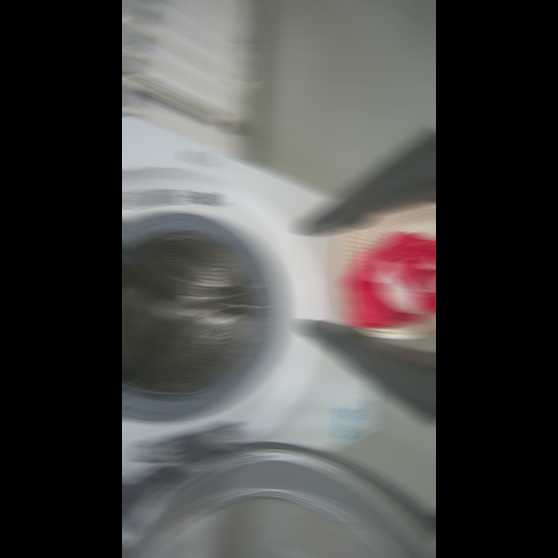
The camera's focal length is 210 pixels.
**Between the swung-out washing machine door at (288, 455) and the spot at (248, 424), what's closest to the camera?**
swung-out washing machine door at (288, 455)

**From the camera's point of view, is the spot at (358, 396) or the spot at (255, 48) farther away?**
spot at (255, 48)

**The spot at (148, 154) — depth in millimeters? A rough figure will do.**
333

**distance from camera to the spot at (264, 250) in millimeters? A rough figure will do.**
455

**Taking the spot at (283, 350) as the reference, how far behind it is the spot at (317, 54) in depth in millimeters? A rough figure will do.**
543

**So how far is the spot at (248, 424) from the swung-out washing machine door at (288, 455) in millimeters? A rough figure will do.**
194

